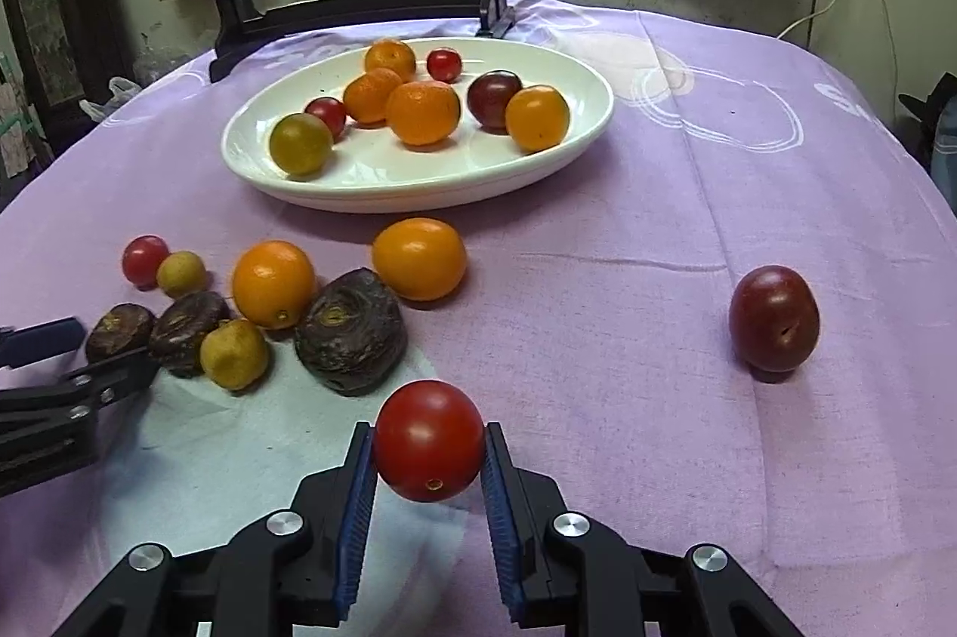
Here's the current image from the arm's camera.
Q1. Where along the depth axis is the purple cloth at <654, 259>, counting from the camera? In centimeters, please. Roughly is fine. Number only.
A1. 20

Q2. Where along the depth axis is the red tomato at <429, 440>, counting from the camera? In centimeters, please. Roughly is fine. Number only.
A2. 10

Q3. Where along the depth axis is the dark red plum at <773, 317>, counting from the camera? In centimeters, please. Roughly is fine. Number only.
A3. 14

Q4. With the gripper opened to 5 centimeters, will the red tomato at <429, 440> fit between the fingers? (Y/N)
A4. Y

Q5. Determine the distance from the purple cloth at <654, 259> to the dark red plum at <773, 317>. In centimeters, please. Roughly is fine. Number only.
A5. 7

